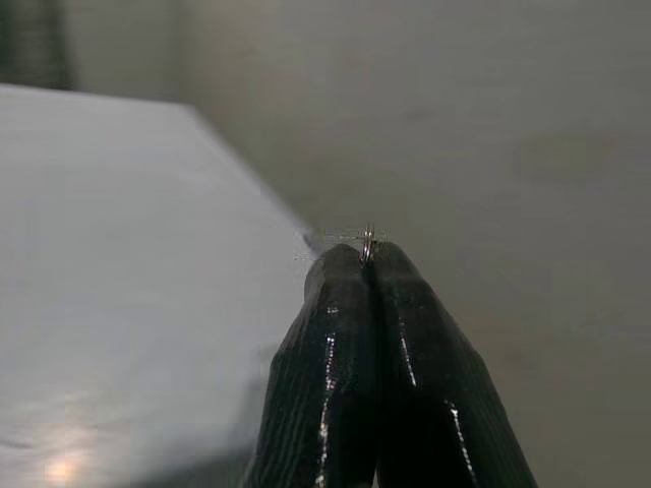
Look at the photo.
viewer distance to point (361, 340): 6.3 cm
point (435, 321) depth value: 6.6 cm
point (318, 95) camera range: 79.9 cm
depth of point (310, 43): 79.8 cm
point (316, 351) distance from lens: 6.0 cm
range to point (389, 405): 6.2 cm
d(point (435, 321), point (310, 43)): 83.2 cm
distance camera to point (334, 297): 7.0 cm
